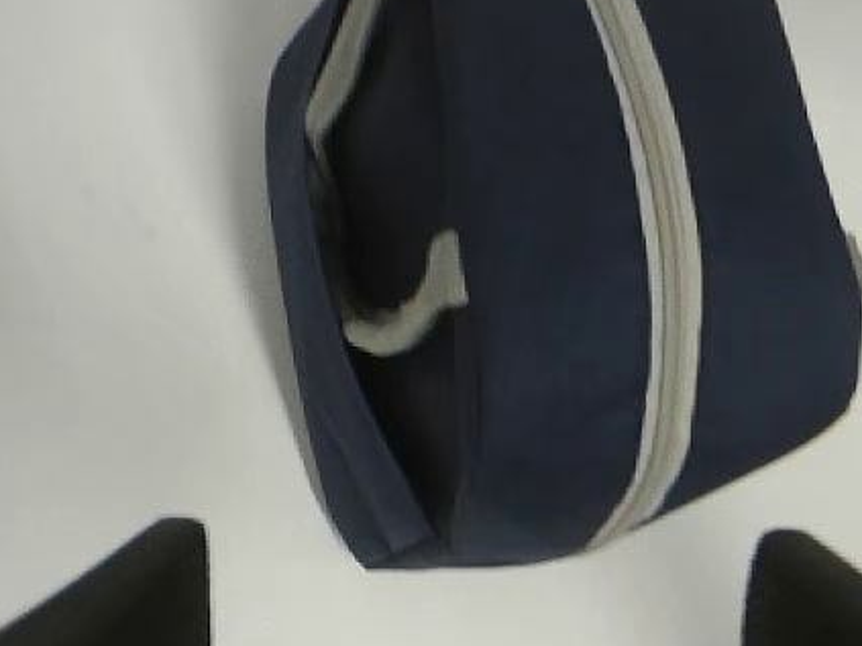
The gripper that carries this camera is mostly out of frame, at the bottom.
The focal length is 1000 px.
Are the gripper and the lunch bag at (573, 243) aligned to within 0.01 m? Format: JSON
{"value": false}
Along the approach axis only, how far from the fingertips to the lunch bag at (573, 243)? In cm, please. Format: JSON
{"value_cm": 15.5}
